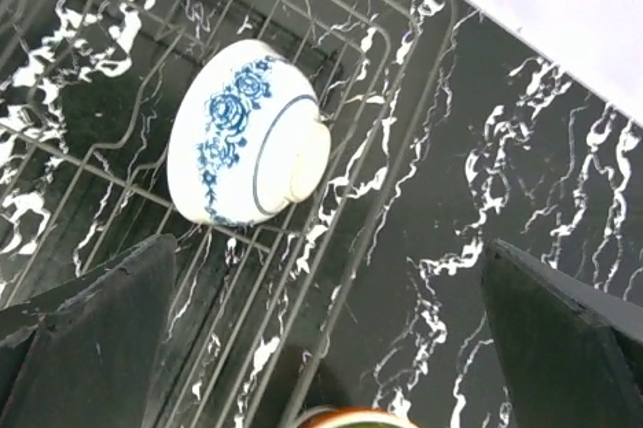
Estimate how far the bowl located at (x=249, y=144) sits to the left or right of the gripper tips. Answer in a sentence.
Centering the tool tip on the bowl located at (x=249, y=144) calls for a sideways translation of 4.1 cm to the left.
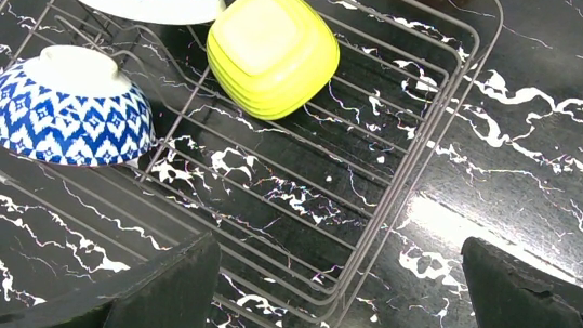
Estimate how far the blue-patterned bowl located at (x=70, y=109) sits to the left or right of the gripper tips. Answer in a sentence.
Centering the tool tip on the blue-patterned bowl located at (x=70, y=109) calls for a sideways translation of 19.0 cm to the left.
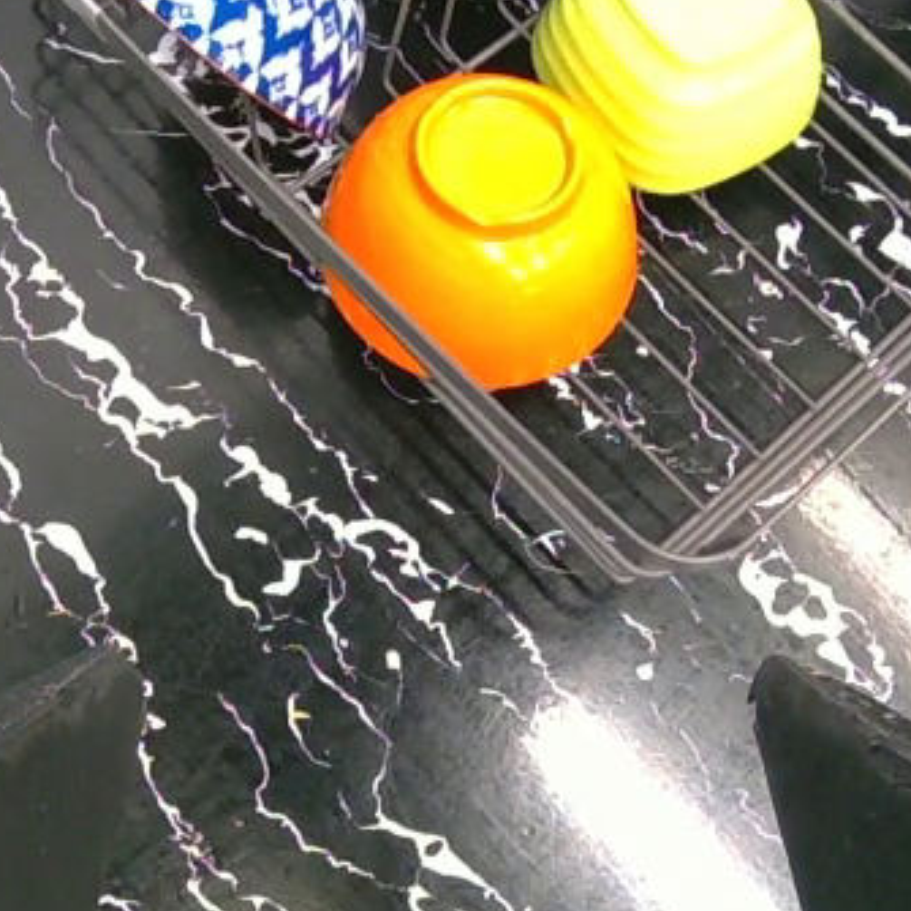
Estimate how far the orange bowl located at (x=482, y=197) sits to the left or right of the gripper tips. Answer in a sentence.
Centering the tool tip on the orange bowl calls for a sideways translation of 0.6 cm to the right.
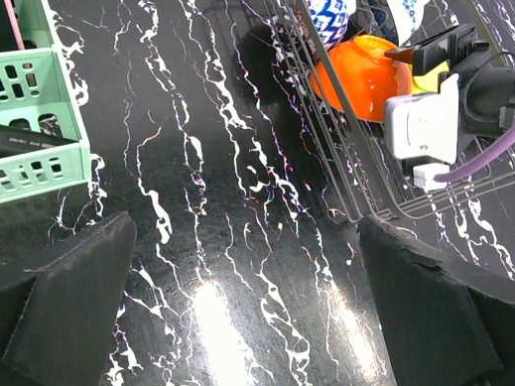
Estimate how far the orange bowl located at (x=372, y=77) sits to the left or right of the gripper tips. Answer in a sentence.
Centering the tool tip on the orange bowl calls for a sideways translation of 12.1 cm to the right.
